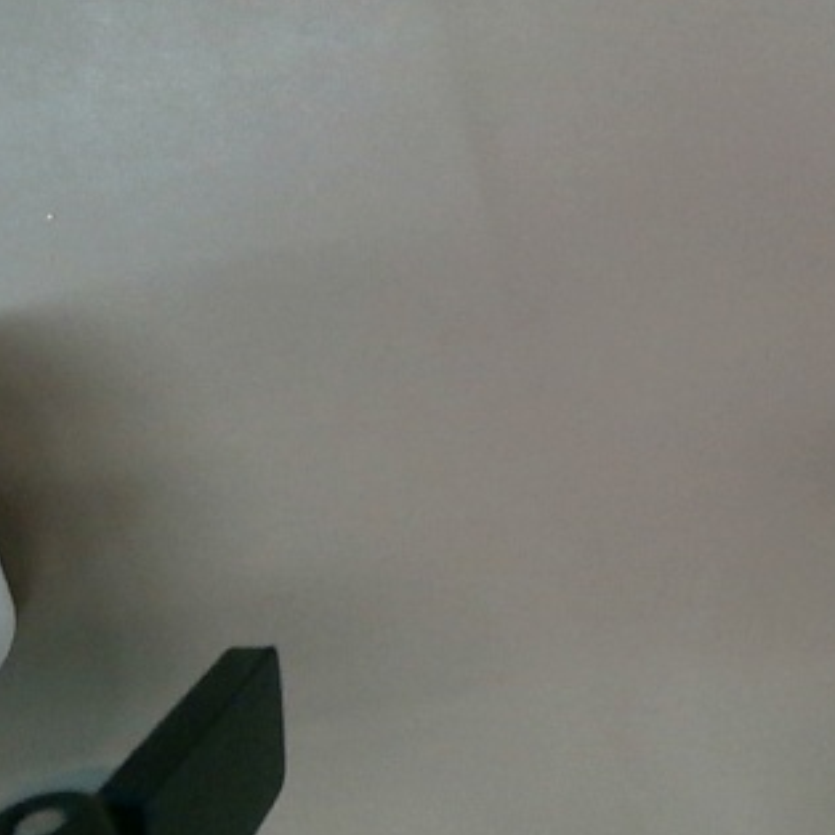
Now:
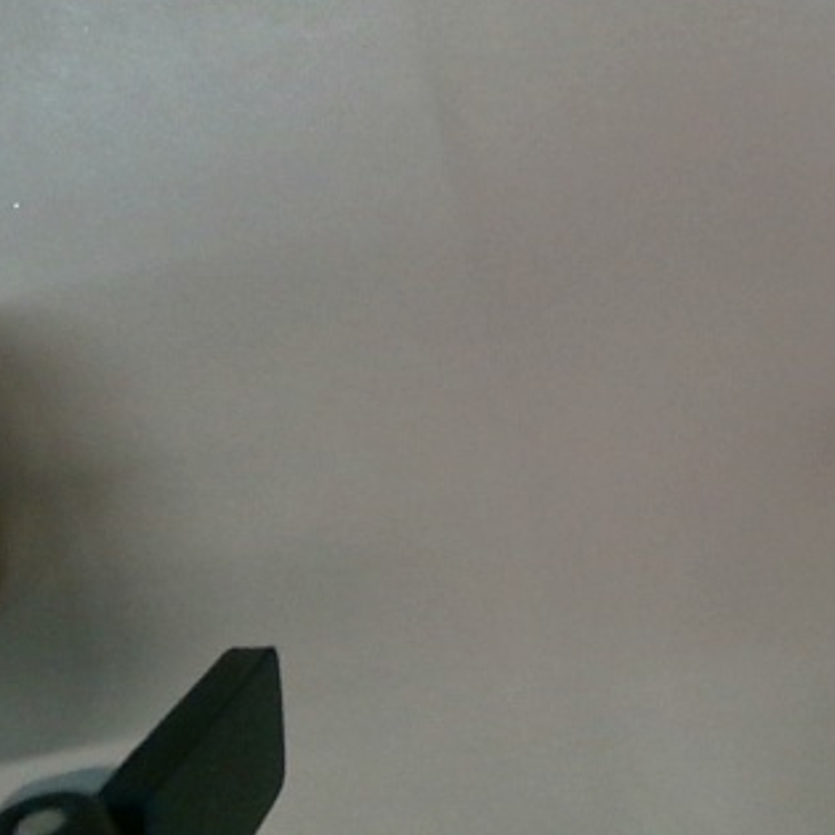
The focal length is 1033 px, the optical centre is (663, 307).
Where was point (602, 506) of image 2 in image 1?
[629, 512]
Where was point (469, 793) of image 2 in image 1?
[495, 802]
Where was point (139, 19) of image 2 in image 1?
[172, 31]
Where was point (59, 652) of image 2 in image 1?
[87, 662]
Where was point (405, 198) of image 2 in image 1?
[434, 205]
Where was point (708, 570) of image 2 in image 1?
[735, 575]
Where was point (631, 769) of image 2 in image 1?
[658, 777]
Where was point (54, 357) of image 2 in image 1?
[84, 366]
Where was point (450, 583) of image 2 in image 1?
[477, 590]
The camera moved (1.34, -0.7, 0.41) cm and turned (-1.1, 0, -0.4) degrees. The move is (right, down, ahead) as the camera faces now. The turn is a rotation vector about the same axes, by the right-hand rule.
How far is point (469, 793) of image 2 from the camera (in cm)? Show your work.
In image 1: (495, 802)
Lens distortion: small
Corrected for the turn = (495, 802) rotated by (1.1, 0, 0.4) degrees = (493, 777)
Shift in x = 493 - 469 = 24 px
Pixels from centre = 493 - 663 = -170 px
Depth = (focal length × move right - pixels from centre × move ahead) / shift = (1033 × 1.34 - (-170) × 0.41) / 24 = (1384.22 - (-69.7)) / 24 = 1453.92 / 24 = 60.6 cm
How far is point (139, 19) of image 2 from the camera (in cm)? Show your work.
In image 1: (172, 31)
Lens distortion: small
Corrected for the turn = (172, 31) rotated by (1.1, 0, 0.4) degrees = (171, 6)
Shift in x = 171 - 139 = 32 px
Pixels from centre = 171 - 663 = -492 px
Depth = (focal length × move right - pixels from centre × move ahead) / shift = (1033 × 1.34 - (-492) × 0.41) / 32 = (1384.22 - (-201.72)) / 32 = 1585.94 / 32 = 49.6 cm
